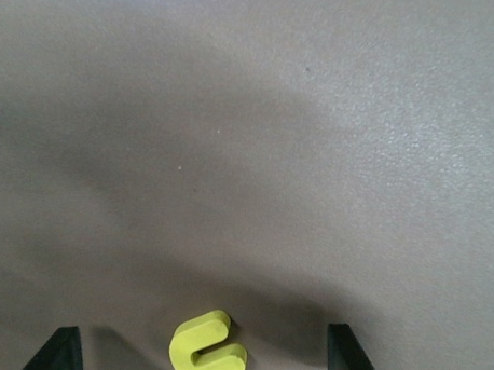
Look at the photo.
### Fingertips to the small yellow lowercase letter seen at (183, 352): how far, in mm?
About 20 mm from the small yellow lowercase letter seen at (183, 352).

